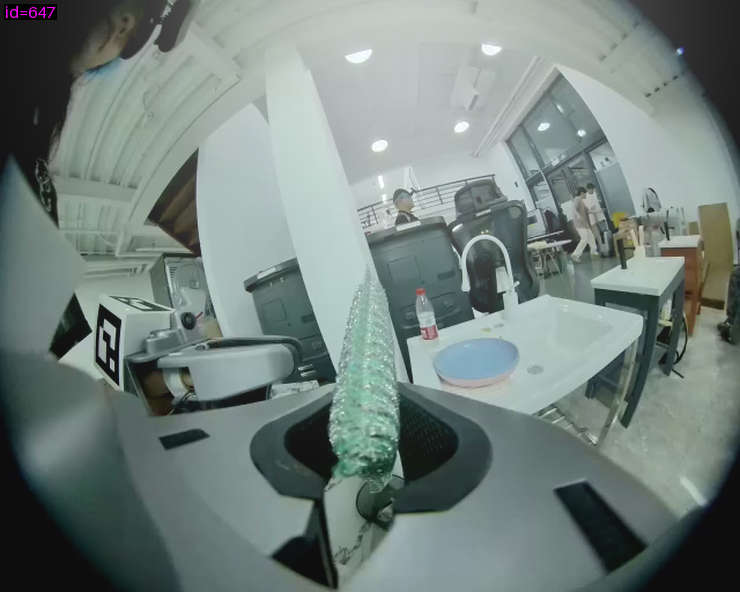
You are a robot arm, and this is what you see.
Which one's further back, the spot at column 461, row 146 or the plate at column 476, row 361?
the spot at column 461, row 146

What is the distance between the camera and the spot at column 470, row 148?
496.5 cm

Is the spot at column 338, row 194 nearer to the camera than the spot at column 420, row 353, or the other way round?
the spot at column 338, row 194

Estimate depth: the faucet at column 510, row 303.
58.0 cm

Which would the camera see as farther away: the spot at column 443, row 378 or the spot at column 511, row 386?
the spot at column 443, row 378

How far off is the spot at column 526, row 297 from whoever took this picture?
92.0 cm

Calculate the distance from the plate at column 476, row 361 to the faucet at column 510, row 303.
29.8 cm

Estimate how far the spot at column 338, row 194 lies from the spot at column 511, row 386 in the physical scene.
70.4 cm

